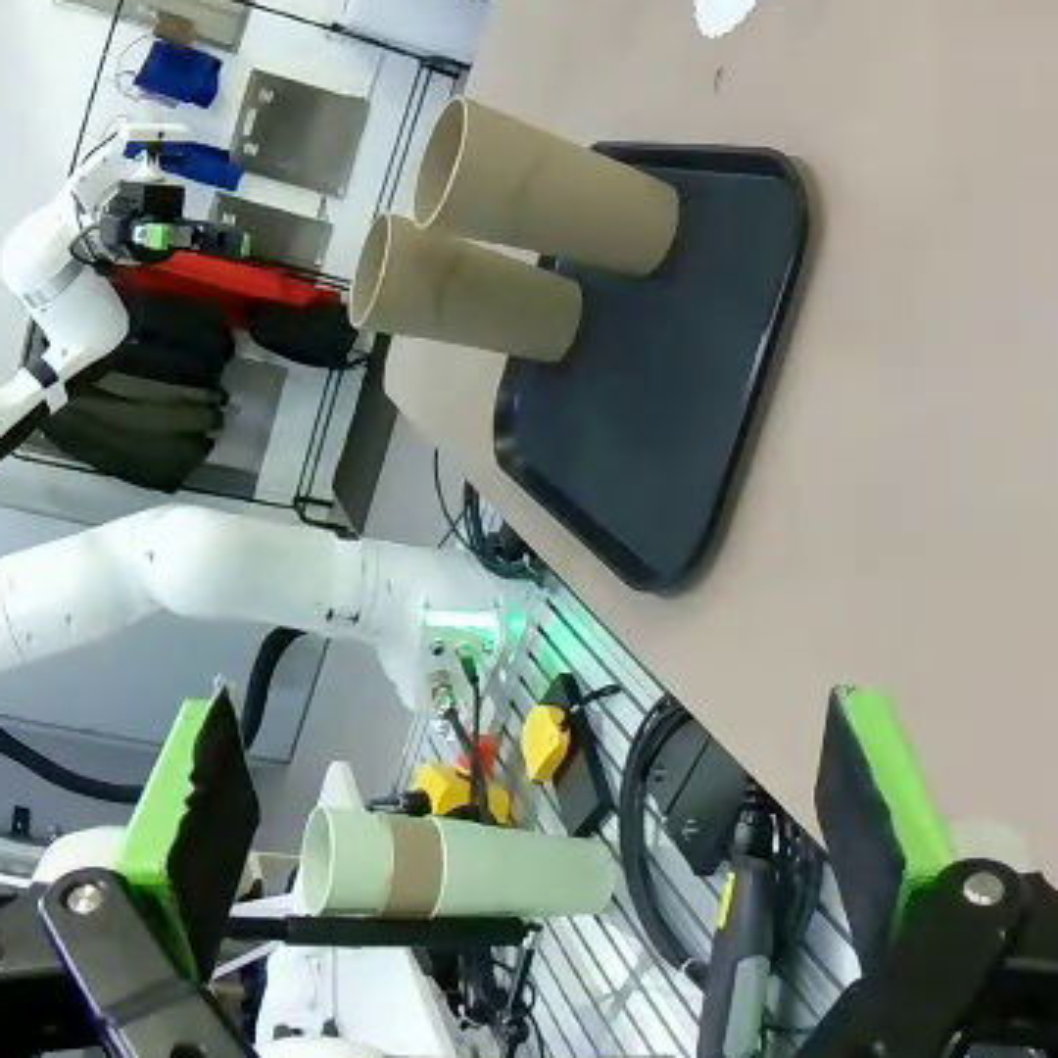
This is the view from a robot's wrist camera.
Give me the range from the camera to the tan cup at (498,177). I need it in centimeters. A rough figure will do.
I'd estimate 62 centimeters.
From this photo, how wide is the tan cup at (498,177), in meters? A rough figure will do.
roughly 0.07 meters
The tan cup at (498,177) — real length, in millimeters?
170 millimeters or so.
